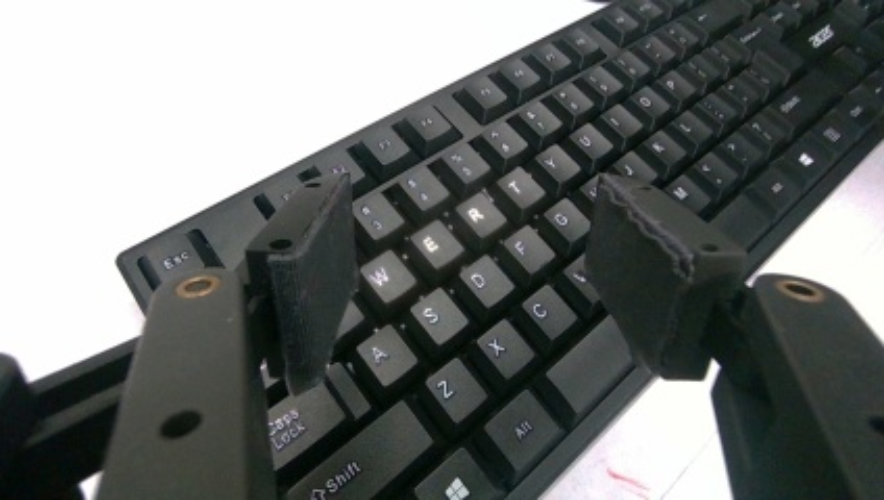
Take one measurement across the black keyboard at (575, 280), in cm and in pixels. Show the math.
Real size ≈ 13.0 cm
Edges: (470, 75), (635, 396)
Size in the image = sqrt((635 - 470)^2 + (396 - 75)^2) = 361 px
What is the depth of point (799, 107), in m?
0.20
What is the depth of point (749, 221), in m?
0.17
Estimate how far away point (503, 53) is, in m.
0.22
